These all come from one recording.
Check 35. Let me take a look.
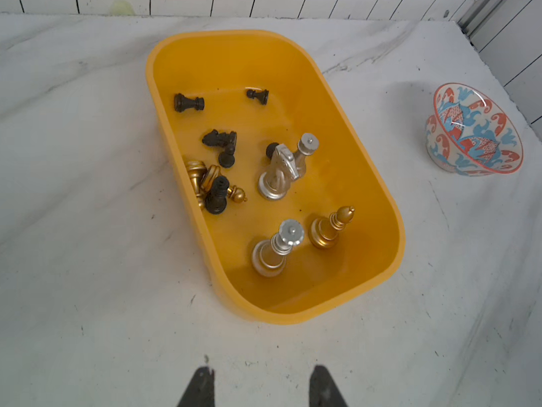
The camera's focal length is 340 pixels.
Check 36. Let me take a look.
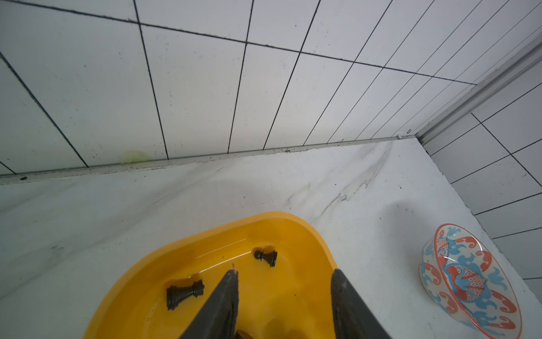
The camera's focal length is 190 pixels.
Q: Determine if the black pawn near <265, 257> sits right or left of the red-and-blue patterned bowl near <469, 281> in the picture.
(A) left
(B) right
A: (A)
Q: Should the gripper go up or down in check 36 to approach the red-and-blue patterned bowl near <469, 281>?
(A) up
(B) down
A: (B)
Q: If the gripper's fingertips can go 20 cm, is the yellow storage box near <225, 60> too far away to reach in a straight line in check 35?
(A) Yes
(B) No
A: (A)
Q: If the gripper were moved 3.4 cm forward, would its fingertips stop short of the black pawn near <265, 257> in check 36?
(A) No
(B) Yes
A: (B)
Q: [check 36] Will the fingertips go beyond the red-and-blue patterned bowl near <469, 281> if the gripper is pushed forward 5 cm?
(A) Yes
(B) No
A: (B)
